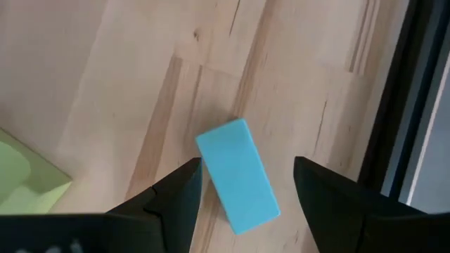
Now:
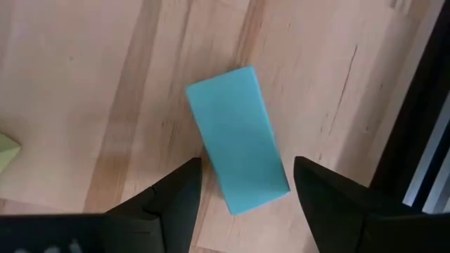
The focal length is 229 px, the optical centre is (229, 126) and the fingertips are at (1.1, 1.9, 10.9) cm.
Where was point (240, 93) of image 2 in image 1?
[237, 140]
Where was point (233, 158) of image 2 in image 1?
[234, 188]
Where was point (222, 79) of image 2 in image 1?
[222, 129]
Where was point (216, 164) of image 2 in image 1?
[219, 192]
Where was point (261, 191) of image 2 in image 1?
[257, 213]
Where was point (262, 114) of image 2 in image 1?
[254, 155]
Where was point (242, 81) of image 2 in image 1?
[237, 131]
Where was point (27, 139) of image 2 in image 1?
[77, 173]
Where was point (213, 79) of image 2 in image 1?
[215, 130]
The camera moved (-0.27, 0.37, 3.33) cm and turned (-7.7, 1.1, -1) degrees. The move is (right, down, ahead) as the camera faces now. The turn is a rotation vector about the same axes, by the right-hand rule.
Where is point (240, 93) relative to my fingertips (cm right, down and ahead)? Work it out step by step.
In image 1: (237, 140)
Lens distortion: small
Without the rotation = (237, 140) rotated by (7.7, -1.1, 1) degrees = (233, 109)
Parallax in y = 109 − 93 = 16 px
Pixels from centre = 109 − 126 = -17 px
Depth = (focal length × move down − pixels from centre × move ahead) ÷ parallax = (229 × 0.37 − (-17) × 3.33) ÷ 16 = (84.73 − (-56.61)) ÷ 16 = 141.34 ÷ 16 = 8.8 cm
Right of the camera = (x − centre x) × depth ÷ focal length = (240 − 229) × 8.8 ÷ 229 = 0.4 cm
Down from the camera = (y − centre y) × depth ÷ focal length = (93 − 126) × 8.8 ÷ 229 = -1.3 cm
From the fingertips = (right, down, depth) − fingertips = (0.4, -1.3, 8.8) − (1.1, 1.9, 10.9) = (-0.7, -3.2, -2.1) cm
Would the fingertips close on that exact spot? no
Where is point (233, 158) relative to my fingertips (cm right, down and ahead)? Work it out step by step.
In image 1: (234, 188)
Lens distortion: small
Without the rotation = (234, 188) rotated by (7.7, -1.1, 1) degrees = (229, 156)
Parallax in x = 229 − 233 = -4 px, too small to triangulate
Depth by eye ≈ 9.6 cm
Right of the camera = (x − centre x) × depth ÷ focal length = (233 − 229) × 9.6 ÷ 229 = 0.2 cm
Down from the camera = (y − centre y) × depth ÷ focal length = (158 − 126) × 9.6 ÷ 229 = 1.3 cm
From the fingertips = (right, down, depth) − fingertips = (0.2, 1.3, 9.6) − (1.1, 1.9, 10.9) = (-0.9, -0.6, -1.3) cm
Would the fingertips close on that exact spot? yes
